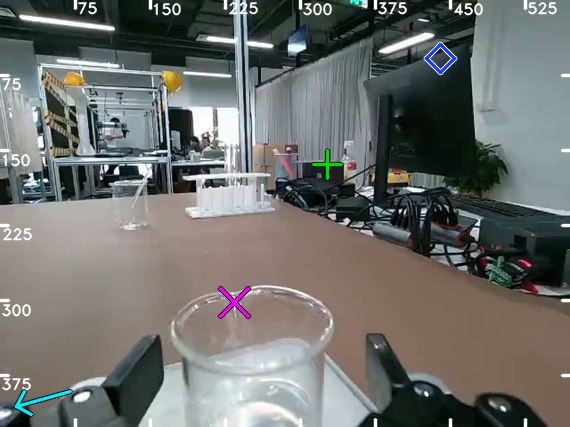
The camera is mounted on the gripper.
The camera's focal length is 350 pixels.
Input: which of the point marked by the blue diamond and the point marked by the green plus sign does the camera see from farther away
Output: The point marked by the green plus sign.
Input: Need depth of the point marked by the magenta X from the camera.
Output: 20.6 centimeters.
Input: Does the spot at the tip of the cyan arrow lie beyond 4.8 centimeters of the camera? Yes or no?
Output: Yes.
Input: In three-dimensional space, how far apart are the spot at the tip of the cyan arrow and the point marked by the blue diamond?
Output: 100.2 centimeters.
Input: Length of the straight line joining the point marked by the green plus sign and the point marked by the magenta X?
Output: 103.3 centimeters.
